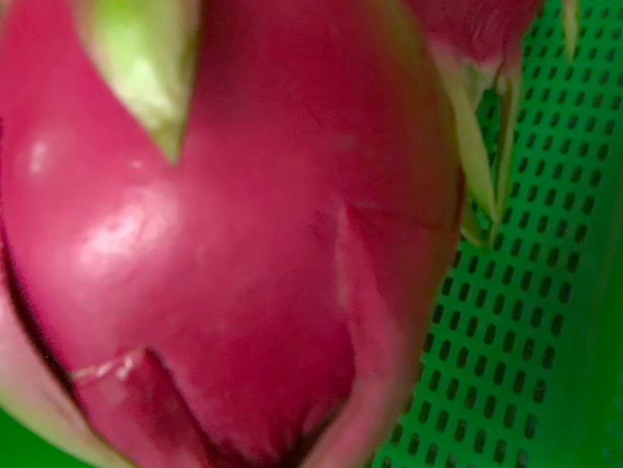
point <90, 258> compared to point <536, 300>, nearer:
Point <90, 258>
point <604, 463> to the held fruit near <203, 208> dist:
15.6 centimeters
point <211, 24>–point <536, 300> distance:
17.8 centimeters
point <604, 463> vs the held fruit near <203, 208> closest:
The held fruit near <203, 208>
